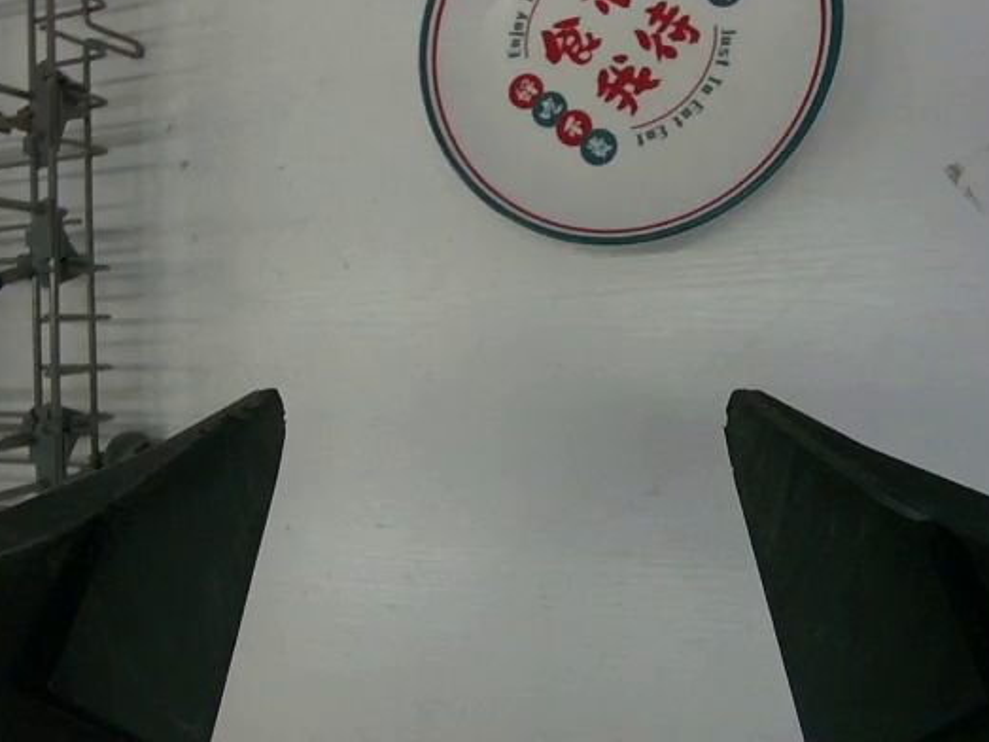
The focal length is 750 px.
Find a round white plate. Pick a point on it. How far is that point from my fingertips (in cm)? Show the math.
Where the fingertips would meet: at (500, 410), depth ≈ 14.9 cm
Round white plate: at (634, 23), depth ≈ 37.6 cm
Forward = object depth - fingertip depth = 37.6 - 14.9 = 22.7 cm
Right of the fingertips ≈ 6.5 cm
Down from the fingertips ≈ -16.0 cm
Straight-line distance = √(forward² + right² + down²) = √(22.7² + 6.5² + (-16.0)²) = 28.5 cm
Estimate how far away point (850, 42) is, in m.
0.352
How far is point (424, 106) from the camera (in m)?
0.379
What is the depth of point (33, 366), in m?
0.490
